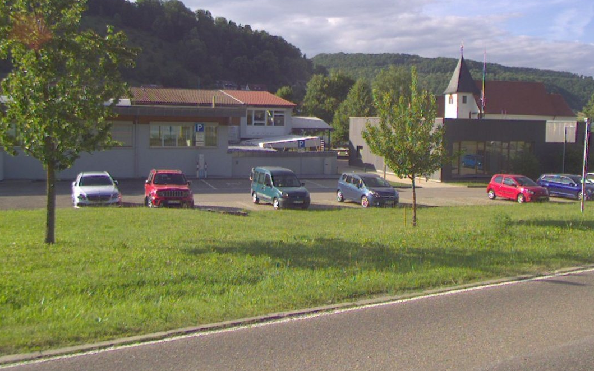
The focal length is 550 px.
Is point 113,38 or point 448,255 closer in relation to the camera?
point 448,255

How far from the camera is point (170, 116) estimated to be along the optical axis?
38085mm

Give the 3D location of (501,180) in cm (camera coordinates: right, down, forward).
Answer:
(1179, -29, 3262)

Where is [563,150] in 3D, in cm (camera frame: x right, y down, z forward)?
(2217, -287, 4708)

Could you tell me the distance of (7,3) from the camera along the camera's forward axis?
32.8 ft

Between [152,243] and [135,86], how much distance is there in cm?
5306

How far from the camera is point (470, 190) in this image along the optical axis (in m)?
35.1

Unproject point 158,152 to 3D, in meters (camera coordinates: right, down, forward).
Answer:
(-9.72, -2.24, 38.09)

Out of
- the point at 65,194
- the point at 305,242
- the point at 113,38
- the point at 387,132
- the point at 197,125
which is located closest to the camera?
the point at 305,242

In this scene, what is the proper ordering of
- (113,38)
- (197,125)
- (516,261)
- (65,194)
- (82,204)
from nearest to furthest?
(516,261) → (113,38) → (82,204) → (65,194) → (197,125)

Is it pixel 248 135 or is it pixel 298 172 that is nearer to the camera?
pixel 298 172

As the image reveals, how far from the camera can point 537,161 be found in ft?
162

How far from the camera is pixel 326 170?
43.5m

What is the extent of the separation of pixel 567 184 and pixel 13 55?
32.5 meters

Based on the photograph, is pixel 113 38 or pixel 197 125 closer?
pixel 113 38

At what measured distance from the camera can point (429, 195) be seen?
104 ft

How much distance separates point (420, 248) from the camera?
10.2 meters

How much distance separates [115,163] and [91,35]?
2671cm

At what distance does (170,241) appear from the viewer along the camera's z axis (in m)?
10.4

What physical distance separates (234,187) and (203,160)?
710 centimetres

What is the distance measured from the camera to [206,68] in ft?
126

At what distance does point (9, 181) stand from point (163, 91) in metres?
28.8

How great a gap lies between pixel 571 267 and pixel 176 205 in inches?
577
